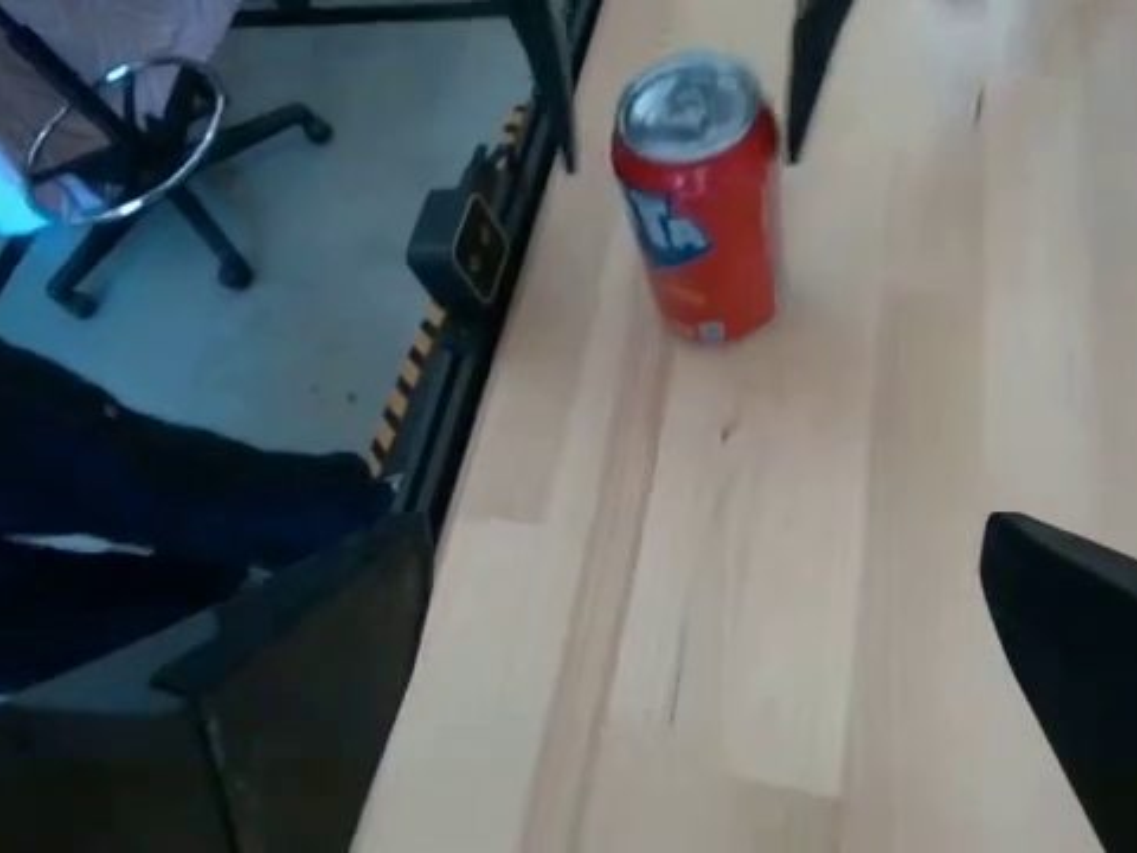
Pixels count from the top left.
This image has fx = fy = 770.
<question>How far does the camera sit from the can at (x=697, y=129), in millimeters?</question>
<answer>approximately 275 mm</answer>
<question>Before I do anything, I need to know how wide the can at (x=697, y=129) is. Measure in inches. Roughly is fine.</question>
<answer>approximately 2 in</answer>
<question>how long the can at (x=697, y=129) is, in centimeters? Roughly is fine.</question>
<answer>approximately 12 cm</answer>
